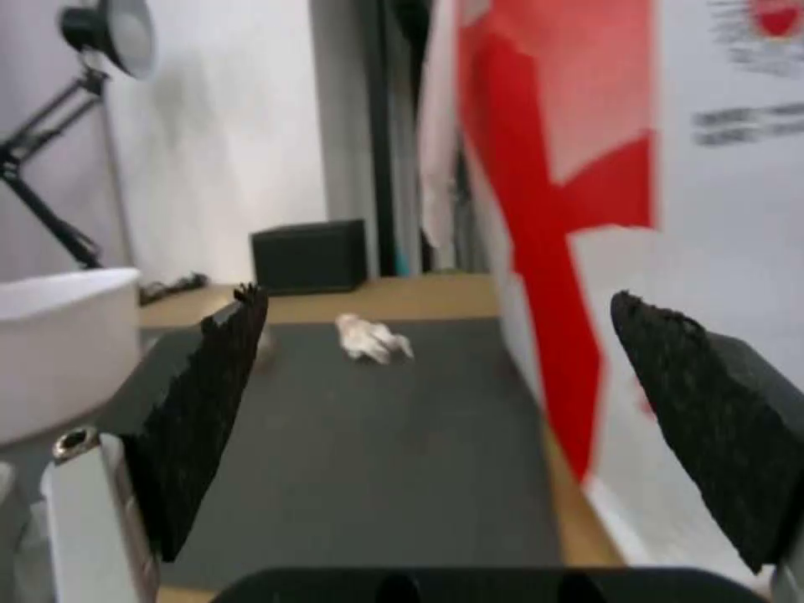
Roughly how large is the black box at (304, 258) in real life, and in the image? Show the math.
Real span ≈ 21.7 cm
Opposite edges: (253, 263), (365, 254)
Span in pixels = √((365 − 253)² + (263 − 254)²) = 112 px
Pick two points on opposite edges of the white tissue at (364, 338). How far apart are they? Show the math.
Real span ≈ 8.5 cm
Opposite edges: (339, 334), (410, 346)
Span in pixels = √((410 − 339)² + (346 − 334)²) = 72 px
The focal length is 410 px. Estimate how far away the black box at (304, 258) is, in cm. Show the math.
Distance = focal length × real span ÷ span in pixels = 410 × 21.7 ÷ 112 = 79.4 cm
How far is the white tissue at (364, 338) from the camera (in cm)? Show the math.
Distance = focal length × real span ÷ span in pixels = 410 × 8.5 ÷ 72 = 48.4 cm
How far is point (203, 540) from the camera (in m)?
0.263
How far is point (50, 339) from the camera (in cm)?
36.7
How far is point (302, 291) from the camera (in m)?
0.782
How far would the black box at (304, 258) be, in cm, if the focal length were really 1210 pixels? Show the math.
Distance = focal length × real span ÷ span in pixels = 1210 × 21.7 ÷ 112 = 234.4 cm
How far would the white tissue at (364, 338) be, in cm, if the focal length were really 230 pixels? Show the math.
Distance = focal length × real span ÷ span in pixels = 230 × 8.5 ÷ 72 = 27.2 cm
